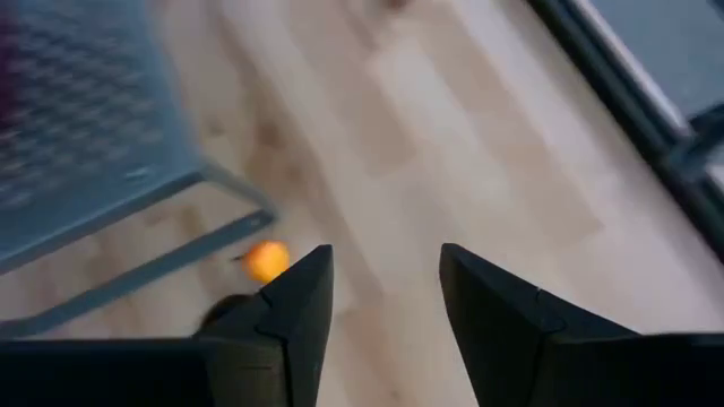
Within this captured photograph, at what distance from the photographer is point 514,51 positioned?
11.69 inches

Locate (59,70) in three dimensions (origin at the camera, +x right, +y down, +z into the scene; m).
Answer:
(-0.140, -0.061, 0.169)

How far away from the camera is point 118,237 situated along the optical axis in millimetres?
295

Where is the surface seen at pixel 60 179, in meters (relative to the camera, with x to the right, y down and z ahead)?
(-0.129, -0.010, 0.157)

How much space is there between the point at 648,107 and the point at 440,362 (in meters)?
0.236

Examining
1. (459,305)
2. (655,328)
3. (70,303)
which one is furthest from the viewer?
(70,303)

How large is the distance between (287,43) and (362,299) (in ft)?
0.730

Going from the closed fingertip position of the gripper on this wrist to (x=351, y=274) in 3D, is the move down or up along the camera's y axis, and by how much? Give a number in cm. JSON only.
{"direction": "down", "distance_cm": 3.4}

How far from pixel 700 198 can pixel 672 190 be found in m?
0.017

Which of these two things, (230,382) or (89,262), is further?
(89,262)

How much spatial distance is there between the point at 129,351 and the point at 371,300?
243mm

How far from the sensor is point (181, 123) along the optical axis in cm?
15.9

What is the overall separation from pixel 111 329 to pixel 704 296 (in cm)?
43.0

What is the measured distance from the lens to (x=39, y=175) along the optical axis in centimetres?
15.8

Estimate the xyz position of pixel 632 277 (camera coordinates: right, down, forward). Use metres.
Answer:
(0.191, 0.053, 0.256)

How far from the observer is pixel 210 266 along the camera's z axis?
0.284 meters

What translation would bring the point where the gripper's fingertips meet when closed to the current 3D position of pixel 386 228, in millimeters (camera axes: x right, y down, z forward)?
(9, 1, 169)

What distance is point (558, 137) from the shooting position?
0.280 metres

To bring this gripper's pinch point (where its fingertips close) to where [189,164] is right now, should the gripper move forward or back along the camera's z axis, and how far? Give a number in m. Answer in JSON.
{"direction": "forward", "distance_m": 0.044}

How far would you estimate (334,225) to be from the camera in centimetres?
28.2

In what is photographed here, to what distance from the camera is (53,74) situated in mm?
169

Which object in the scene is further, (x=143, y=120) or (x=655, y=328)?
(x=655, y=328)

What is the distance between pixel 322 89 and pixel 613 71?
0.223 metres

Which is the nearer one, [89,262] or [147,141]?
[147,141]

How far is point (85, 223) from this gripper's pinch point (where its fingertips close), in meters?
0.133

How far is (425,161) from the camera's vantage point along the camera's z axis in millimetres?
286

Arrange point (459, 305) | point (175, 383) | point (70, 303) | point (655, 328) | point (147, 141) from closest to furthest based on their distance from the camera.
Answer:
point (175, 383)
point (459, 305)
point (147, 141)
point (655, 328)
point (70, 303)
